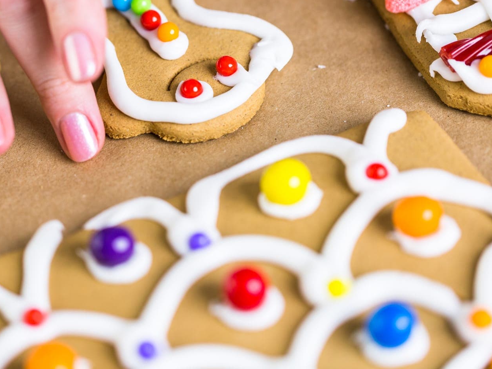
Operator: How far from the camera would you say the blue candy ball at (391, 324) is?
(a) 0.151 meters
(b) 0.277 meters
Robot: (b) 0.277 meters
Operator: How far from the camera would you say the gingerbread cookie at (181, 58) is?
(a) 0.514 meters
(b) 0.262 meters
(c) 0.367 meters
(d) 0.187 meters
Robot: (c) 0.367 meters
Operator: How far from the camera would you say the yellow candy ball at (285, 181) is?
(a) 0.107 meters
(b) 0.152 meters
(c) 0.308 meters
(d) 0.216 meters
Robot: (c) 0.308 meters
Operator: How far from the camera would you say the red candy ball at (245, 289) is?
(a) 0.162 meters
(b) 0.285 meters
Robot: (b) 0.285 meters
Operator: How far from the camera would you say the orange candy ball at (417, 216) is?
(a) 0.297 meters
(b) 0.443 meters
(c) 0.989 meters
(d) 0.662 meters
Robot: (a) 0.297 meters
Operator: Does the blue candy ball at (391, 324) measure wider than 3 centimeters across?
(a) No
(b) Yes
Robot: (a) No
